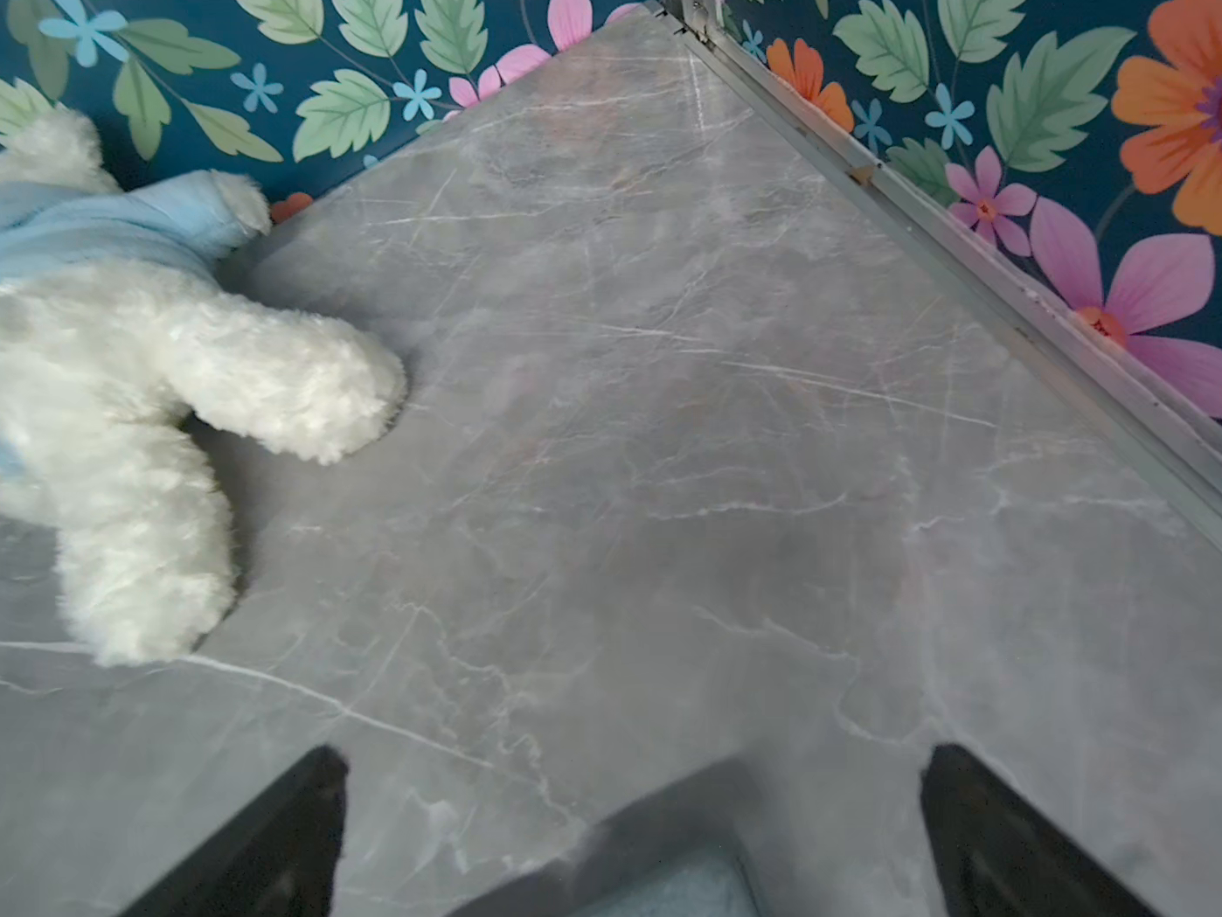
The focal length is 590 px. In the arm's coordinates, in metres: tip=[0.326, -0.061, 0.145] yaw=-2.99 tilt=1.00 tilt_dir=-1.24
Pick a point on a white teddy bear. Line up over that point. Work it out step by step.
White teddy bear: at (120, 369)
Spot straight below the gripper: (714, 793)
Gap right in the image ≈ -0.235 m
Gap up in the image ≈ 0.147 m
Image right, in the arm's axes = (cos(yaw), sin(yaw)) = (cos(-2.99), sin(-2.99)) = (-0.989, -0.151)
Image up, in the arm's axes = (-sin(yaw), cos(yaw)) = (0.151, -0.989)
Move = gap right × image right + gap up × image up = -0.235 × (-0.989, -0.151) + 0.147 × (0.151, -0.989) = (0.255, -0.110) m
Goal = tip + move = (0.326, -0.061) + (0.255, -0.110) = (0.581, -0.171) m
Distance to move = √(0.255² + (-0.110)²) = 0.278 m
Lined up already (within 0.02 m)? 0.278 ≥ 0.02, so no
